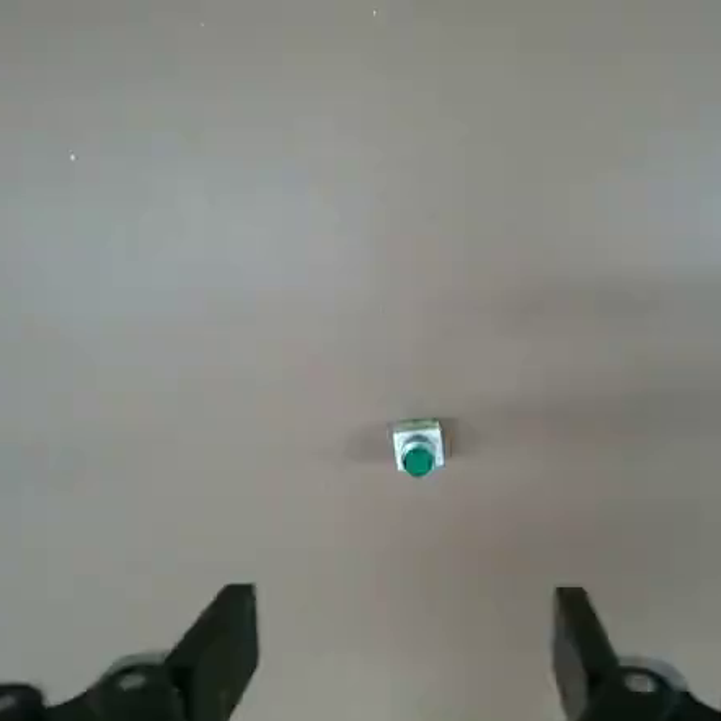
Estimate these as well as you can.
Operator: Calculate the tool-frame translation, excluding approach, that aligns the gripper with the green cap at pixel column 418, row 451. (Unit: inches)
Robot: 0.6 in to the left, 1.2 in down
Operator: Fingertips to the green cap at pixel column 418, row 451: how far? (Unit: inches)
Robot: 13.1 in
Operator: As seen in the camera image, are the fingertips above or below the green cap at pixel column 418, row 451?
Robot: below
